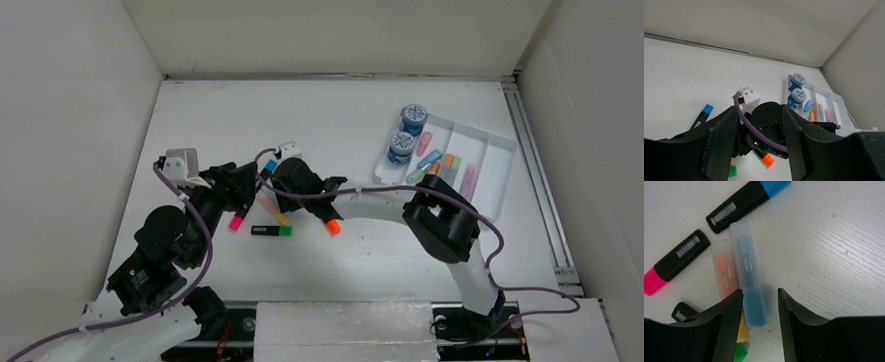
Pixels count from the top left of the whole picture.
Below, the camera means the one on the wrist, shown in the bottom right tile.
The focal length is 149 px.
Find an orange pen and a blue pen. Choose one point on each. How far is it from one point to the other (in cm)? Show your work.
Orange pen: at (724, 271), depth ≈ 16.7 cm
Blue pen: at (747, 275), depth ≈ 16.2 cm
Offset in the image plane ≈ 2.7 cm
Depth offset = 16.7 - 16.2 = 0.5 cm
Distance = sqrt(offset in the image plane^2 + depth offset^2) = sqrt(2.7^2 + 0.5^2) = 2.7 cm
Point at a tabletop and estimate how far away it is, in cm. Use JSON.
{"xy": [832, 237], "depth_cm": 15.4}
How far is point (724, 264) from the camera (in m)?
0.169
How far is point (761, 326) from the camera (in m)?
0.159
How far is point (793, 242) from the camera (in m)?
0.161
